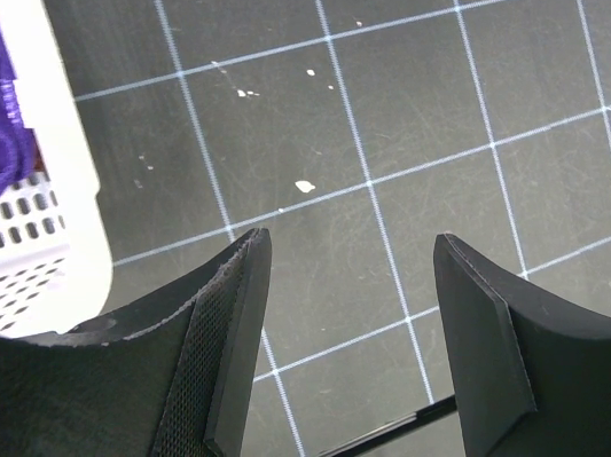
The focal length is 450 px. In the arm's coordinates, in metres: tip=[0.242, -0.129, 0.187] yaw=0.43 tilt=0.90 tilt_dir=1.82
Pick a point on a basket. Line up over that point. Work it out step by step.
Basket: pixel (52, 245)
Going straight down, the gripper lands at: (299, 212)
Gap right in the image ≈ -0.154 m
Gap up in the image ≈ -0.019 m
Image right, in the arm's axes = (cos(yaw), sin(yaw)) = (cos(0.43), sin(0.43)) = (0.909, 0.417)
Image up, in the arm's axes = (-sin(yaw), cos(yaw)) = (-0.417, 0.909)
Move = gap right * image right + gap up * image up = -0.154 * (0.909, 0.417) + (-0.019) * (-0.417, 0.909) = (-0.132, -0.081) m
New position = tip + move = (0.242, -0.129) + (-0.132, -0.081) = (0.110, -0.210) m
Distance to move = sqrt((-0.132)^2 + (-0.081)^2) = 0.155 m
Lined up before the move (within 0.02 m)? 0.155 >= 0.02, so no
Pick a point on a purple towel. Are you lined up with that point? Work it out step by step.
Purple towel: pixel (13, 139)
Going straight down, the gripper lands at: (299, 212)
Gap right in the image ≈ -0.144 m
Gap up in the image ≈ 0.041 m
Image right, in the arm's axes = (cos(yaw), sin(yaw)) = (cos(0.43), sin(0.43)) = (0.909, 0.417)
Image up, in the arm's axes = (-sin(yaw), cos(yaw)) = (-0.417, 0.909)
Move = gap right * image right + gap up * image up = -0.144 * (0.909, 0.417) + 0.041 * (-0.417, 0.909) = (-0.148, -0.023) m
New position = tip + move = (0.242, -0.129) + (-0.148, -0.023) = (0.094, -0.152) m
Distance to move = sqrt((-0.148)^2 + (-0.023)^2) = 0.150 m
Lined up (within 0.02 m)? 0.150 >= 0.02, so no
